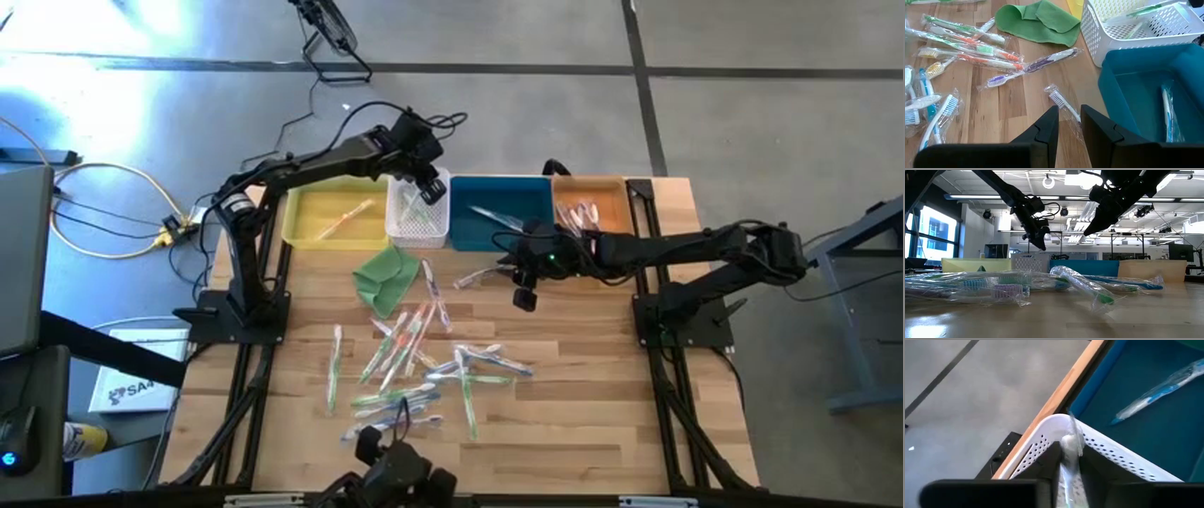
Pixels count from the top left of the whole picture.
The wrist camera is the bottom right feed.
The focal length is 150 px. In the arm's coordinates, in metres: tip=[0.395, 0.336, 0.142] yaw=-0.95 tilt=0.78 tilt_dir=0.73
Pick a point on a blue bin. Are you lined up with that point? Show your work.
Blue bin: at (1157, 391)
Going straight down, the gripper lands at: (1069, 451)
Offset right in the picture ≈ 0.131 m
Offset up in the picture ≈ 0.108 m
Picture right, in the arm's axes = (cos(yaw), sin(yaw)) = (cos(-0.95), sin(-0.95)) = (0.582, -0.813)
Picture up, in the arm's axes = (-sin(yaw), cos(yaw)) = (0.813, 0.582)
Move = offset right * picture right + offset up * picture up = 0.131 * (0.582, -0.813) + 0.108 * (0.813, 0.582) = (0.164, -0.044) m
New position = tip + move = (0.395, 0.336) + (0.164, -0.044) = (0.559, 0.292) m
Distance to move = sqrt(0.164^2 + (-0.044)^2) = 0.170 m
Lined up (within 0.02 m)? 0.170 >= 0.02, so no
